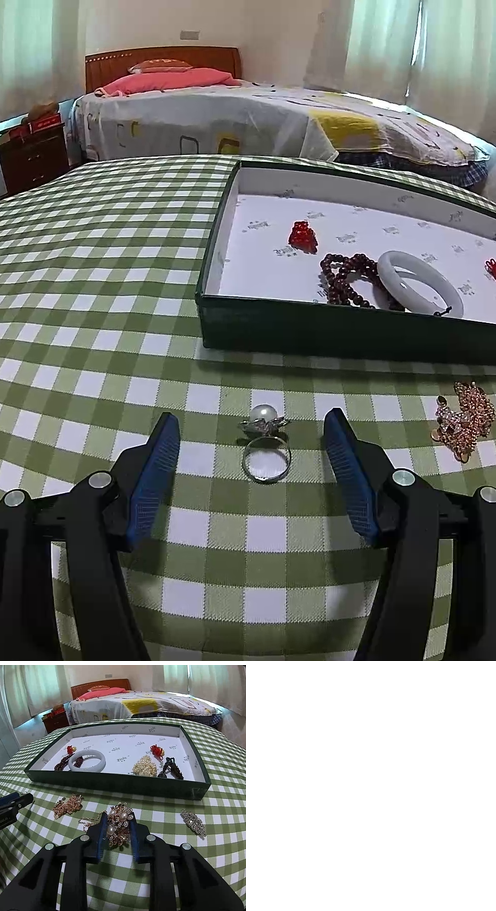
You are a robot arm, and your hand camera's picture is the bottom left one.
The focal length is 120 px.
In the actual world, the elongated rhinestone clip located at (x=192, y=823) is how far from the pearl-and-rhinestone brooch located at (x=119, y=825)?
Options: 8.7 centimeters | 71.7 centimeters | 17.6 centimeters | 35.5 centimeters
8.7 centimeters
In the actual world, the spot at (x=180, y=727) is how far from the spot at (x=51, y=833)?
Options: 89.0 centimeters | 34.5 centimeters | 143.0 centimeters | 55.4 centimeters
34.5 centimeters
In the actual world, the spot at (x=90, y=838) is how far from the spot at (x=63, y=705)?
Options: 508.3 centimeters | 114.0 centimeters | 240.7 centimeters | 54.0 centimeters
240.7 centimeters
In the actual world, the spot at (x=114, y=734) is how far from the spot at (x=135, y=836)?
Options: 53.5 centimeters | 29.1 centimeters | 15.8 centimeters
29.1 centimeters
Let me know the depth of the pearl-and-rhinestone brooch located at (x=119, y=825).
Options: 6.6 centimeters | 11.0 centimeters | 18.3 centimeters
11.0 centimeters
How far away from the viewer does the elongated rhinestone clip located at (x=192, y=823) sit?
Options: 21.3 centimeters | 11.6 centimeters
11.6 centimeters
